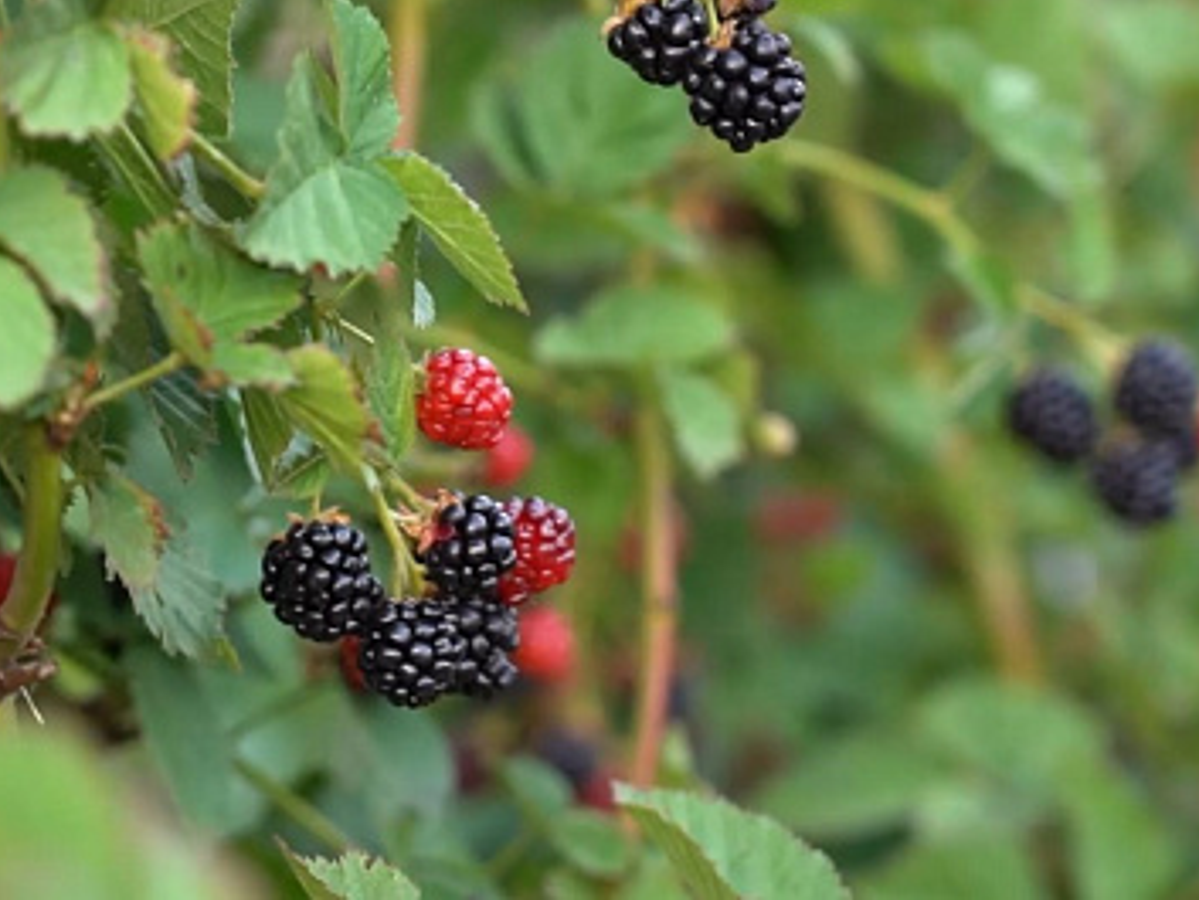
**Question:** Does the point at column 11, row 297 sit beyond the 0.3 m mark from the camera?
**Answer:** yes

